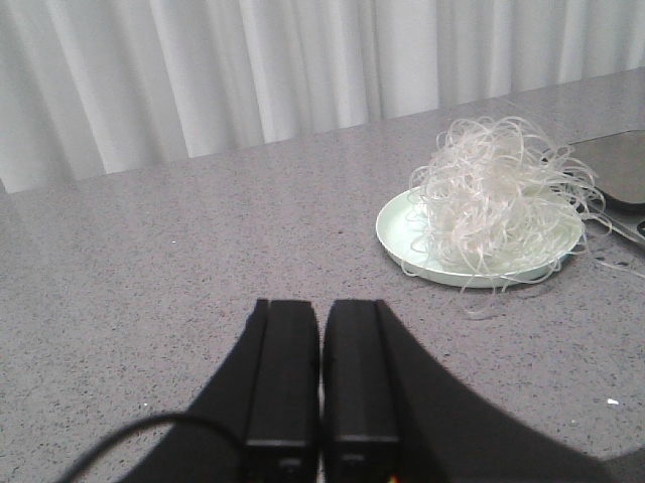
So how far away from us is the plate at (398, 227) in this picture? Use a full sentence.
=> The camera sees the plate at (398, 227) at a depth of 20.1 inches.
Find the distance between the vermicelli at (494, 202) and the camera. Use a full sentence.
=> Measured from the camera, the vermicelli at (494, 202) is 16.5 inches away.
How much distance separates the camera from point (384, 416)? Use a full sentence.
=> In this image, the depth of point (384, 416) is roughly 3.1 inches.
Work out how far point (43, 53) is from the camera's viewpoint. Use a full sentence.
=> The depth of point (43, 53) is 28.7 inches.
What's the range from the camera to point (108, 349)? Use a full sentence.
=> The distance from the camera to point (108, 349) is 16.4 inches.
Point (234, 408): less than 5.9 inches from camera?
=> Yes.
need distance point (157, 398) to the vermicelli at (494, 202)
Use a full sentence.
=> distance from point (157, 398) to the vermicelli at (494, 202) is roughly 12.1 inches
